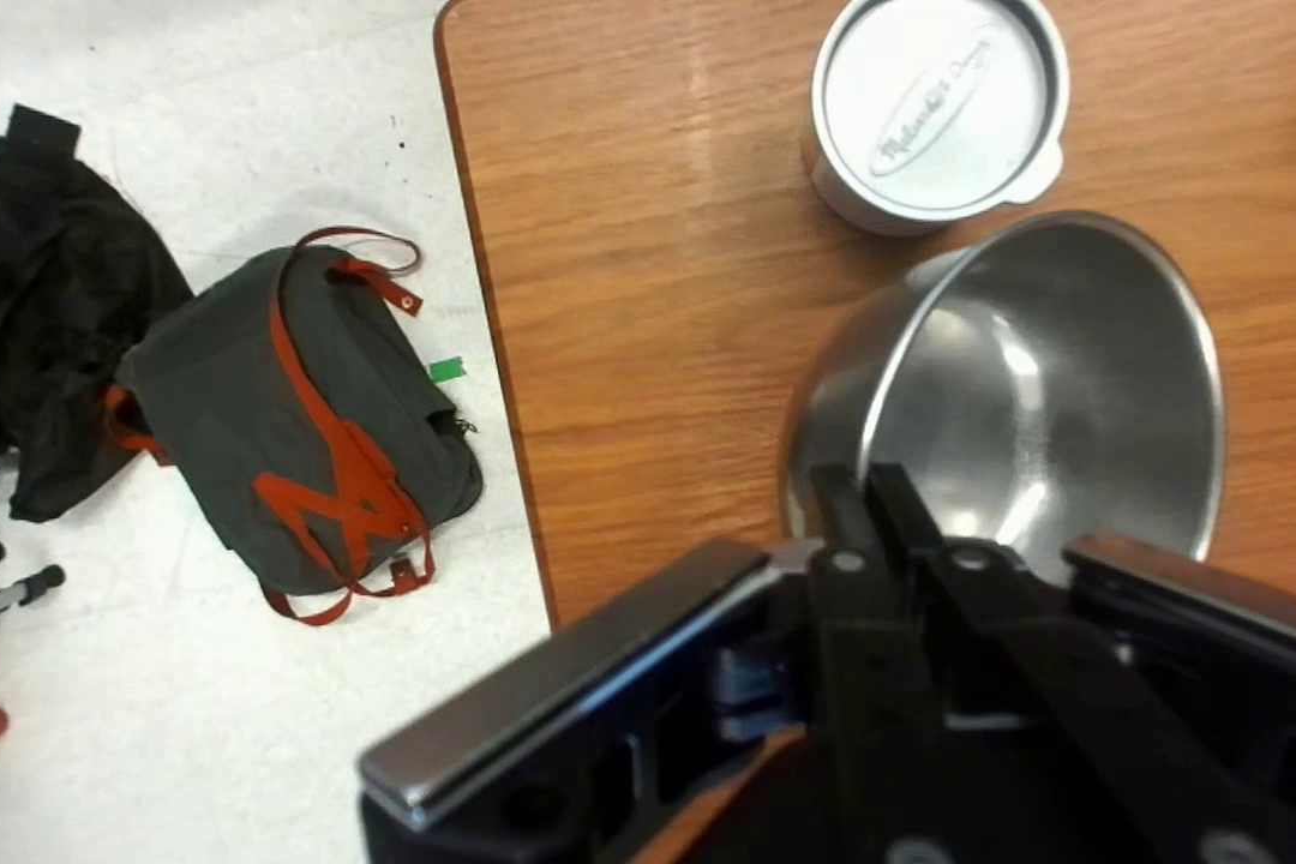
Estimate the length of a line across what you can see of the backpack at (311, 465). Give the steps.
Physical size ≈ 39.4 cm
Edges: (237, 270), (360, 594)
Size in the image = √((360 − 237)² + (594 − 270)²) = 347 px
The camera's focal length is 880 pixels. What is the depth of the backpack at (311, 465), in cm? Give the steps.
Distance from the camera = focal length × physical size ÷ size in the image = 880 × 39.4 ÷ 347 = 99.9 cm
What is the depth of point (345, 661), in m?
1.126
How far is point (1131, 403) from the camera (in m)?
0.217
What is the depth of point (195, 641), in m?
1.131
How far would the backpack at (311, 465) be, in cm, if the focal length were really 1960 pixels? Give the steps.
Distance from the camera = focal length × physical size ÷ size in the image = 1960 × 39.4 ÷ 347 = 222.5 cm
